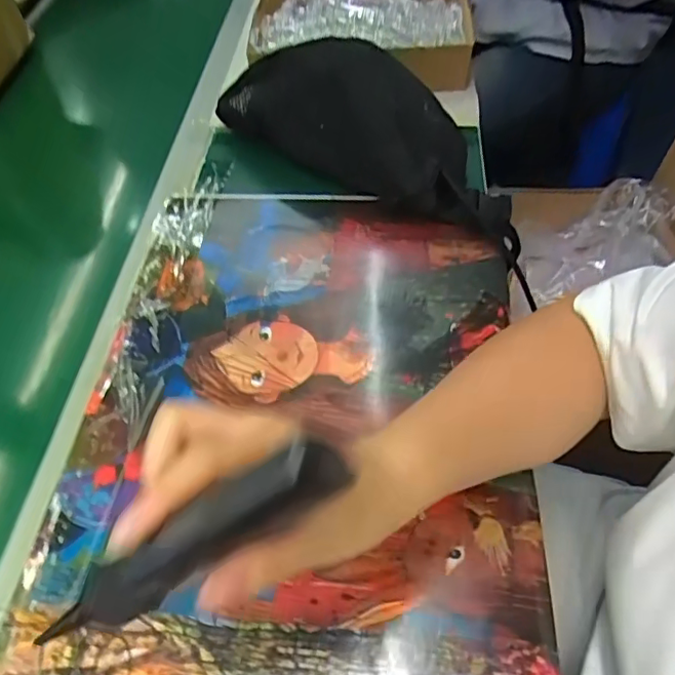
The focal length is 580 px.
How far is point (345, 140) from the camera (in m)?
0.53
